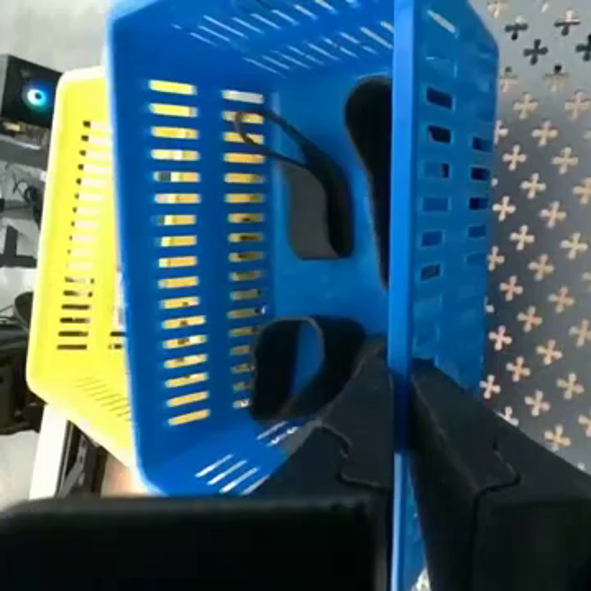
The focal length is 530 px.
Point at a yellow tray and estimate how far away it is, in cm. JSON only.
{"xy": [76, 363], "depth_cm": 27.1}
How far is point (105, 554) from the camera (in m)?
0.034
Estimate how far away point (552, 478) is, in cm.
6.1
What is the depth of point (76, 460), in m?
0.627
